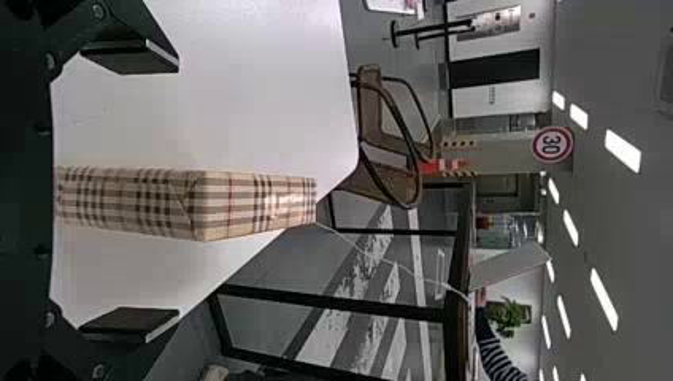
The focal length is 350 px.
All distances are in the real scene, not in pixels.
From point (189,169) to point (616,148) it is 5.7 meters.
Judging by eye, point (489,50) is 8.8 meters from the camera.
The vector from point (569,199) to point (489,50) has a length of 4.4 meters.
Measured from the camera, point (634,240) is 4.1 meters away.
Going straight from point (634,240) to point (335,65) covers 5.0 meters.
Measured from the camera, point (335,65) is 0.5 meters away.
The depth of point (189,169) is 0.3 meters.
